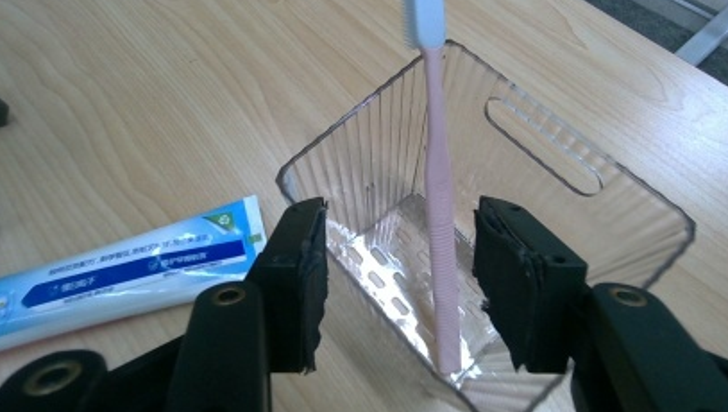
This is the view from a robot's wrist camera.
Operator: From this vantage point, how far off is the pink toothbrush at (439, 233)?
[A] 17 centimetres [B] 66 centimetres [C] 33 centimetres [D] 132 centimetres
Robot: [A]
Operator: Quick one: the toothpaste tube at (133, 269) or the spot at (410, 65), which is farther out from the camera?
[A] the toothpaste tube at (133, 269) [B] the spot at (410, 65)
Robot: [A]
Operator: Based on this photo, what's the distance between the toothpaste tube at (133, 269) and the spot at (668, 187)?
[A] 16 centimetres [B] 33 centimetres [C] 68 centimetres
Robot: [B]
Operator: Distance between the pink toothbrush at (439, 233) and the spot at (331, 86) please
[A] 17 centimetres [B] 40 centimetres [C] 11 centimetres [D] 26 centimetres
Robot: [A]
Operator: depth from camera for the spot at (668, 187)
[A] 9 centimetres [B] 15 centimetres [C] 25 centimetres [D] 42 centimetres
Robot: [C]
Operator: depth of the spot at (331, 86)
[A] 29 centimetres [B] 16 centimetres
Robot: [A]
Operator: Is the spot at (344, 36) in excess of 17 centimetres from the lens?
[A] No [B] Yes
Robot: [B]
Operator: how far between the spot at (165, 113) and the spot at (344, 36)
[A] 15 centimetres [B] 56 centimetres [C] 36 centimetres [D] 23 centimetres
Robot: [A]
